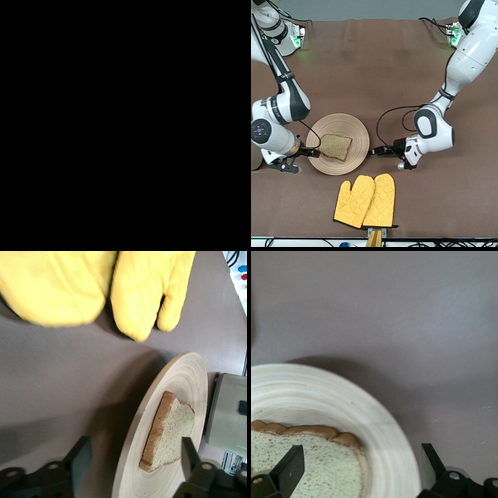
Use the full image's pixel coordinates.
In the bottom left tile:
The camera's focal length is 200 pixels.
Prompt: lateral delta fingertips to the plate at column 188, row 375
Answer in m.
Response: Right: 0.070 m

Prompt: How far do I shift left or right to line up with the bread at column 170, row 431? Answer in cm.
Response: Right: 3.6 cm

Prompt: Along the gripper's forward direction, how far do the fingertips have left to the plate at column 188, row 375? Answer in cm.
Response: 13.9 cm

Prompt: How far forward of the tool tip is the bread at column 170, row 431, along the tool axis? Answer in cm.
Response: 6.8 cm

